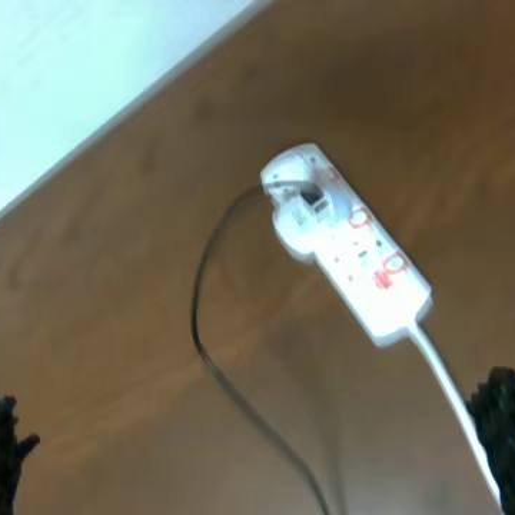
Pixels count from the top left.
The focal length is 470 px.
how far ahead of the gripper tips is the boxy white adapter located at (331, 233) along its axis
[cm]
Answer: 34.0
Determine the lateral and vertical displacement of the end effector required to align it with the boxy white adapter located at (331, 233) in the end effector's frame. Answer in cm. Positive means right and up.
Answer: 9.3, -9.4
